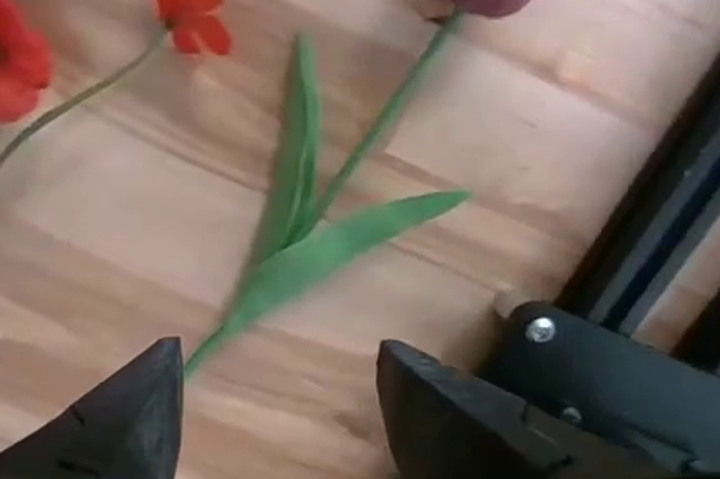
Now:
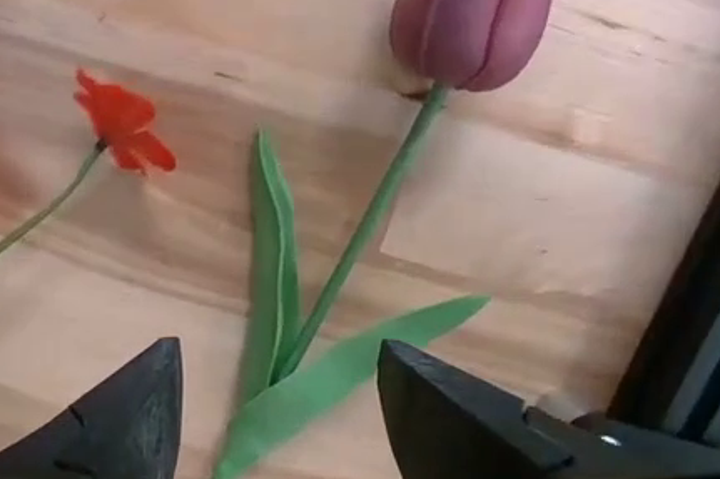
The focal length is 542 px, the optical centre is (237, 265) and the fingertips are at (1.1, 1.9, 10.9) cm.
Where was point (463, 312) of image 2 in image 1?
[449, 203]
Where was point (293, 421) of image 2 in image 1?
[297, 281]
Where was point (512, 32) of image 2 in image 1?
out of view
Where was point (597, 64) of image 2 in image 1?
[590, 11]
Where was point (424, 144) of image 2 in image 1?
[437, 63]
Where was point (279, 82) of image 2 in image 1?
out of view
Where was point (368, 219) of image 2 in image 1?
[380, 122]
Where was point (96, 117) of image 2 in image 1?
[162, 1]
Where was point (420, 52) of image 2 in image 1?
out of view
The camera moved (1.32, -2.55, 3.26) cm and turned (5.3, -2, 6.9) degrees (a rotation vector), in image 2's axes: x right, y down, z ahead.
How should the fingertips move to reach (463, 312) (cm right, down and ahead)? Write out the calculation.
Same point in image 1: (449, 203)
Lens distortion: small
Without the rotation = (449, 203) rotated by (-5.3, 2, -6.9) degrees = (463, 227)
Parallax in y = 227 - 312 = -85 px
Pixels from centre = 227 - 265 = -38 px
Depth = (focal length * move down - pixels from centre * move ahead) / parallax = (542 * (-2.55) - (-38) * 3.26) / (-85) = (-1382.1 - (-123.88)) / (-85) = -1258.22 / (-85) = 14.8 cm
Right of the camera = (x - centre x) * depth / focal length = (463 - 237) * 14.8 / 542 = 6.2 cm
Down from the camera = (y - centre y) * depth / focal length = (312 - 265) * 14.8 / 542 = 1.3 cm
From the fingertips = (right, down, depth) - fingertips = (6.2, 1.3, 14.8) - (1.1, 1.9, 10.9) = (5.1, -0.6, 3.9) cm
Between the fingers? no
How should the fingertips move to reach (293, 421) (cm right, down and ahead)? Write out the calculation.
Same point in image 1: (297, 281)
Lens distortion: small
Without the rotation = (297, 281) rotated by (-5.3, 2, -6.9) degrees = (321, 323)
Parallax in y = 323 - 421 = -98 px
Pixels from centre = 323 - 265 = 58 px
Depth = (focal length * move down - pixels from centre * move ahead) / parallax = (542 * (-2.55) - 58 * 3.26) / (-98) = (-1382.1 - 189.08) / (-98) = -1571.18 / (-98) = 16.0 cm
Right of the camera = (x - centre x) * depth / focal length = (293 - 237) * 16.0 / 542 = 1.7 cm
Down from the camera = (y - centre y) * depth / focal length = (421 - 265) * 16.0 / 542 = 4.6 cm
From the fingertips = (right, down, depth) - fingertips = (1.7, 4.6, 16.0) - (1.1, 1.9, 10.9) = (0.6, 2.7, 5.1) cm
Between the fingers? no
